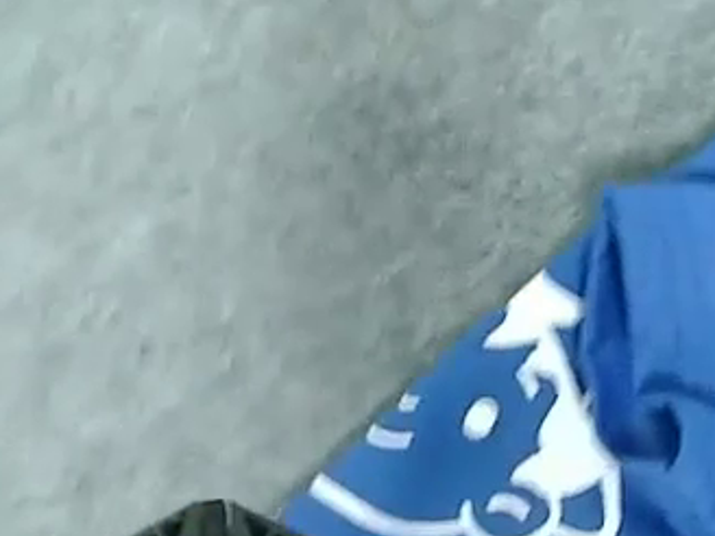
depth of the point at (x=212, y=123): 35.2 cm
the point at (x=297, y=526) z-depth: 28.5 cm
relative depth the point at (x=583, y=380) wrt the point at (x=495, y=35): -4.6 cm
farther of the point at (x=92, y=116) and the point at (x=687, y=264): The point at (x=92, y=116)
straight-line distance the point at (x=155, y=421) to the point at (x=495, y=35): 17.4 cm
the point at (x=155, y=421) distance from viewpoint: 32.2 cm
